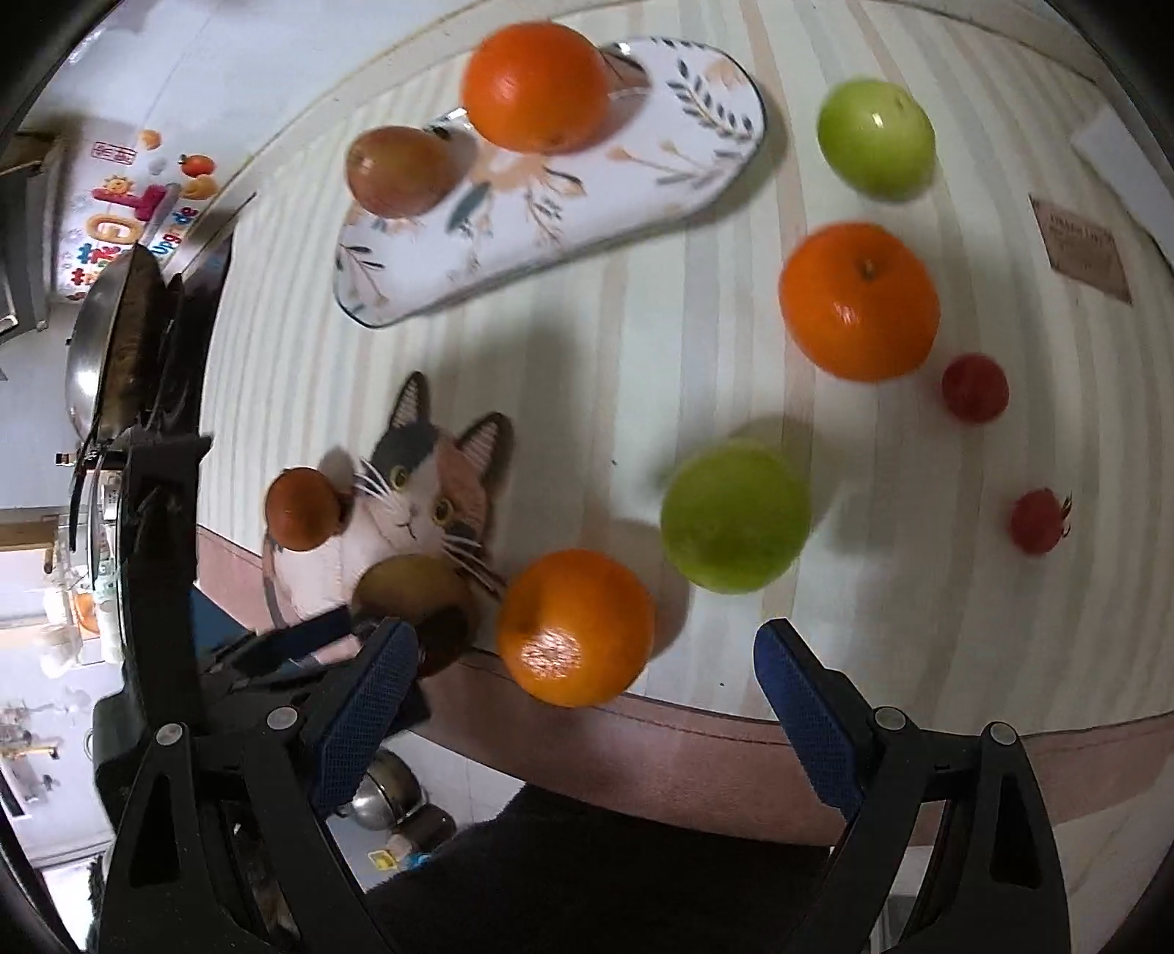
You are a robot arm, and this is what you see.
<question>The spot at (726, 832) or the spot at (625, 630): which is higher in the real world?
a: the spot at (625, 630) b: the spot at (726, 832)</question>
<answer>a: the spot at (625, 630)</answer>
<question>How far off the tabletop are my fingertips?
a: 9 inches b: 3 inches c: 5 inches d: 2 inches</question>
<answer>b: 3 inches</answer>
